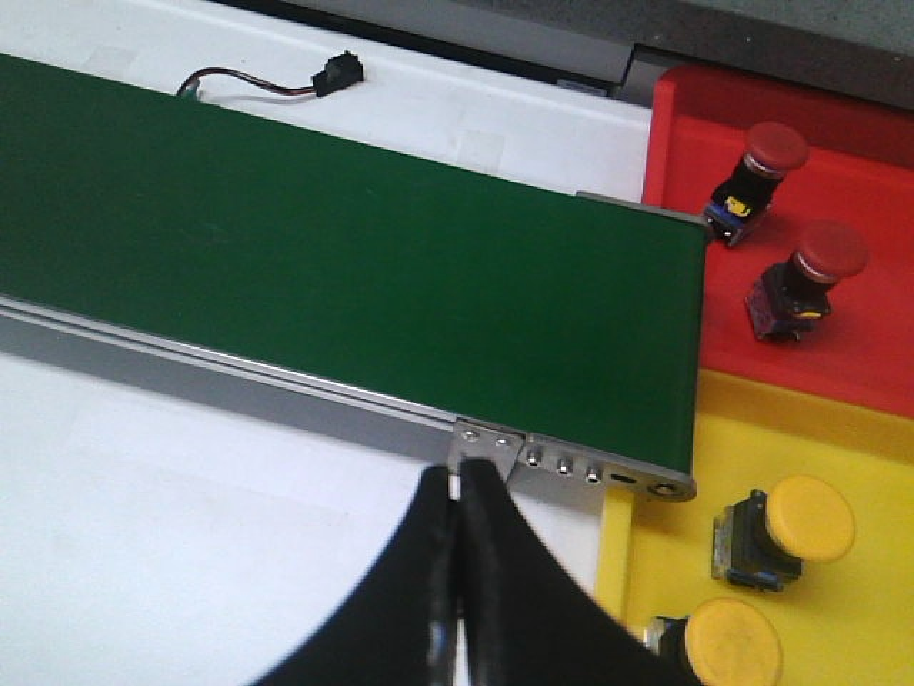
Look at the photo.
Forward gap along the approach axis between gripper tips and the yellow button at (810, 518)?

160 millimeters

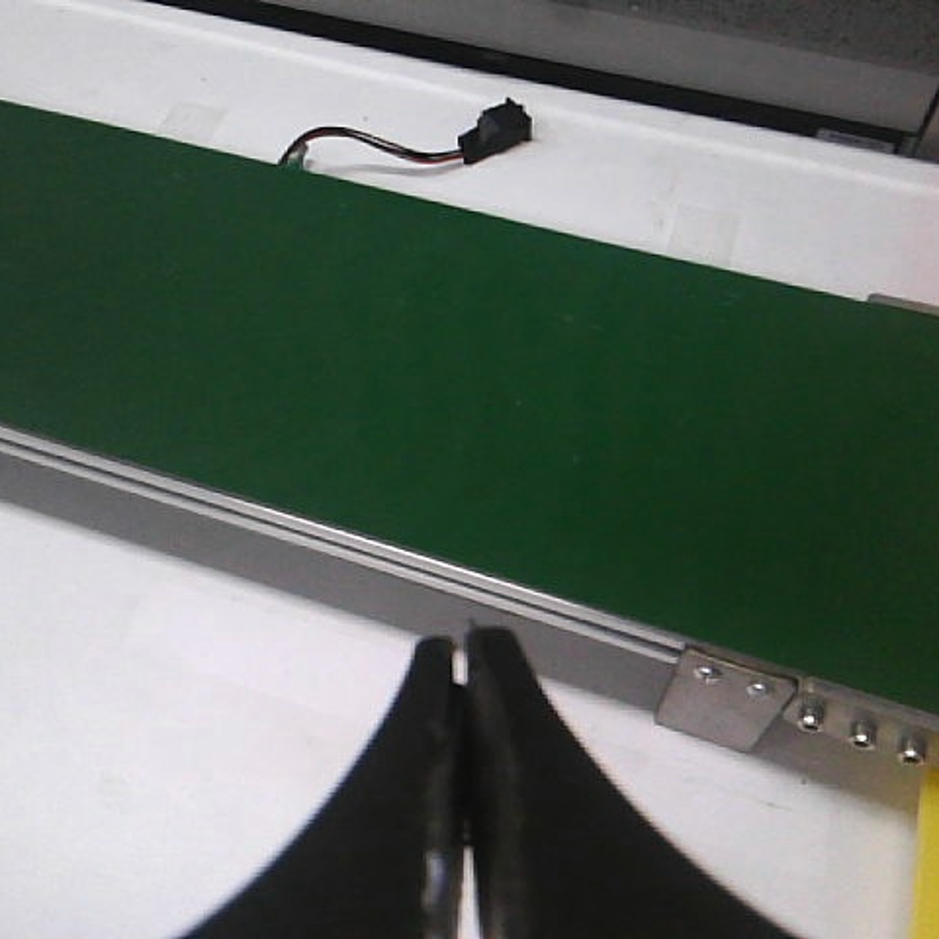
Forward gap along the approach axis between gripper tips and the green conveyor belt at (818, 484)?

194 millimeters

